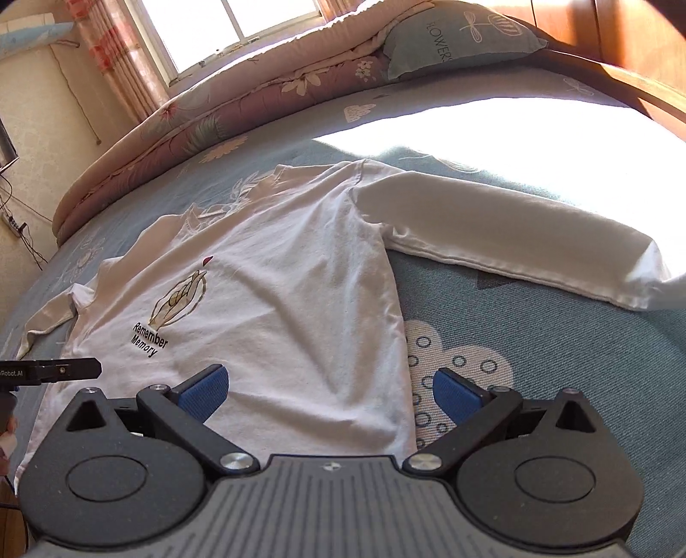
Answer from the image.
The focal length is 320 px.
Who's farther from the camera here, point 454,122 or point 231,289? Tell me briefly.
Point 454,122 sits farther back.
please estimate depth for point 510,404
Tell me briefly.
Approximately 7.5 cm.
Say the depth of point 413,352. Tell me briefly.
Maybe 18.5 cm.
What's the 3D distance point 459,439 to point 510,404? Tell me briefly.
They're about 2.3 cm apart.
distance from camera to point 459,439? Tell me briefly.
6.4 cm or so.
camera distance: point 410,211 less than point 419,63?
Yes
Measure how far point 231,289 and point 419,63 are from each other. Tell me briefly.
Roughly 69.0 cm.
